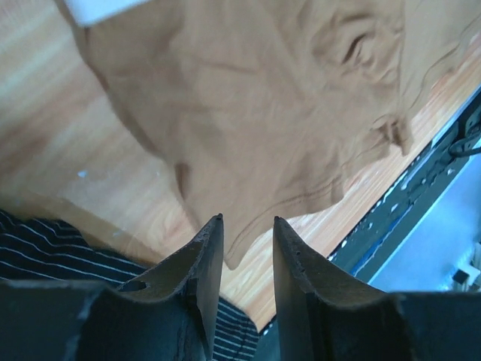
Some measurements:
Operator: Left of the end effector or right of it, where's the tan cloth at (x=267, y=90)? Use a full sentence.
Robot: With respect to the fingers, the tan cloth at (x=267, y=90) is located on the right.
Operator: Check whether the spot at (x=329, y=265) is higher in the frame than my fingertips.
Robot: No.
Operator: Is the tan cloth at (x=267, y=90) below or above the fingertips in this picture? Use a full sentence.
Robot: The tan cloth at (x=267, y=90) appears above the fingertips in the picture.
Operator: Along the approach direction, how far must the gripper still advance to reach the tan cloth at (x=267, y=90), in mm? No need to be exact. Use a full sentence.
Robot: Along where the gripper points, the separation between its tips and the tan cloth at (x=267, y=90) is 84 mm.
